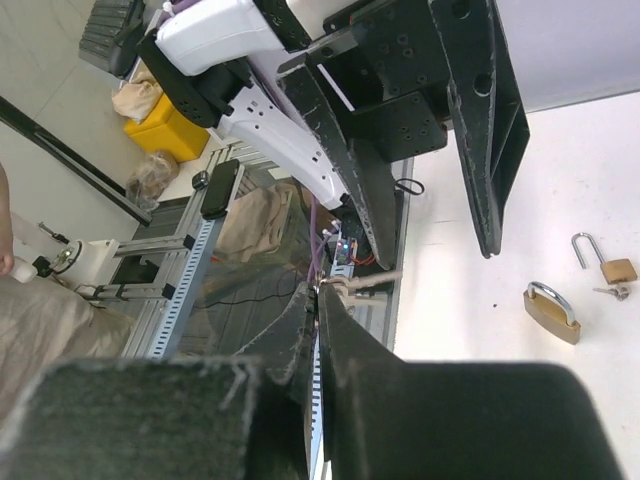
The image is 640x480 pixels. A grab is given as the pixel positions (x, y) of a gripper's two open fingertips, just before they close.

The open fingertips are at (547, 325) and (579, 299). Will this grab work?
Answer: Yes

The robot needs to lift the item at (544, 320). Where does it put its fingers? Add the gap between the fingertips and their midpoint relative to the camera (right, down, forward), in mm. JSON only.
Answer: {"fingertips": [[515, 294], [586, 319]], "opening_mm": 74, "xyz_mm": [257, 72, 436]}

